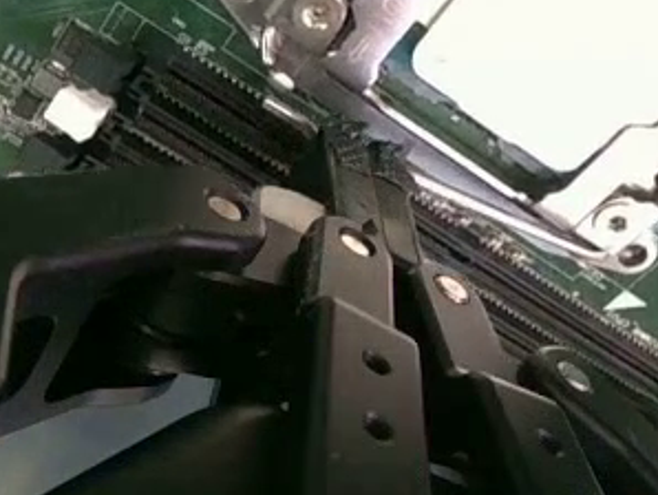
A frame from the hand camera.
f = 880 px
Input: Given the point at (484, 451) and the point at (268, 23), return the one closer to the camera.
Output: point at (484, 451)
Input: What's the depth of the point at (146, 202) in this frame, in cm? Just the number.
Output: 10.3
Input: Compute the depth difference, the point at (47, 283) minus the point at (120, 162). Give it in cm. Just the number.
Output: -7.3
